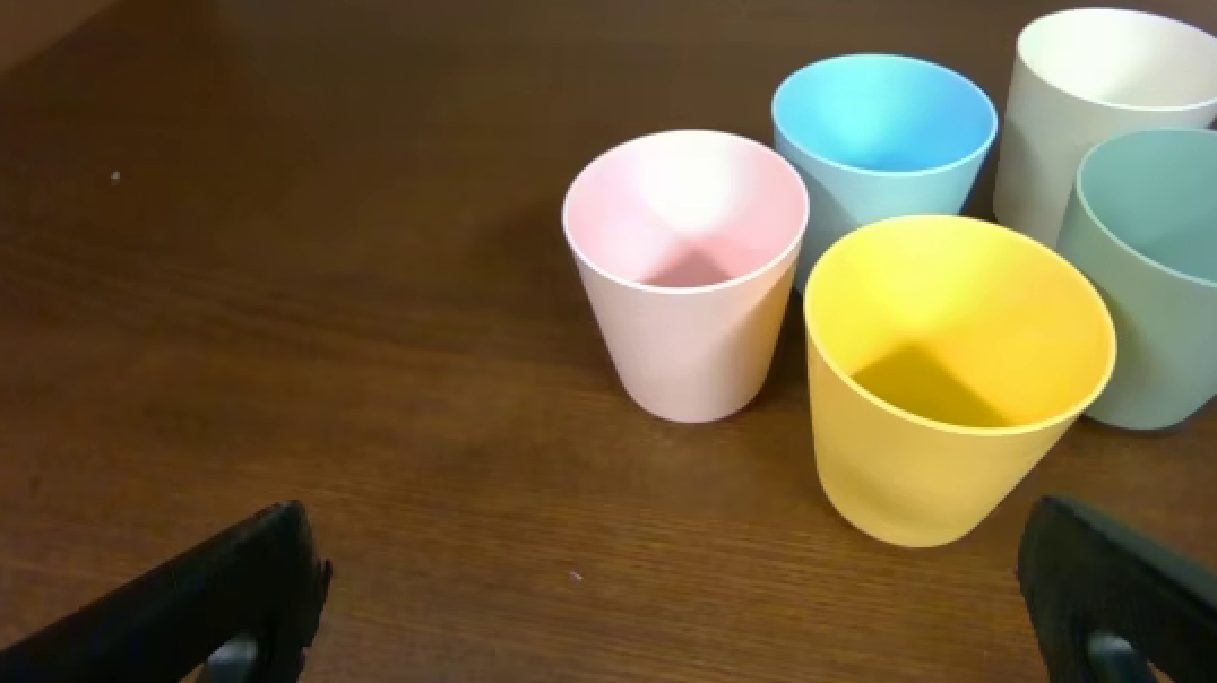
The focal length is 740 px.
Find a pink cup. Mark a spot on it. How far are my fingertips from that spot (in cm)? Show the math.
Where the fingertips would meet: at (673, 537), depth ≈ 9.5 cm
Pink cup: at (684, 211), depth ≈ 26.7 cm
Forward = object depth - fingertip depth = 26.7 - 9.5 = 17.2 cm
Right of the fingertips ≈ 0.2 cm
Down from the fingertips ≈ -5.8 cm
Total distance = √(forward² + right² + down²) = √(17.2² + 0.2² + (-5.8)²) = 18.2 cm
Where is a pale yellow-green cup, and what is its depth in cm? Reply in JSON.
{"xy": [960, 324], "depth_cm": 23.2}
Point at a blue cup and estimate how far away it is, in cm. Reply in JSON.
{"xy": [885, 118], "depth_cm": 29.3}
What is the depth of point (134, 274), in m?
0.347
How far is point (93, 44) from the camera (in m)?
0.531
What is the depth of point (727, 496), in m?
0.248
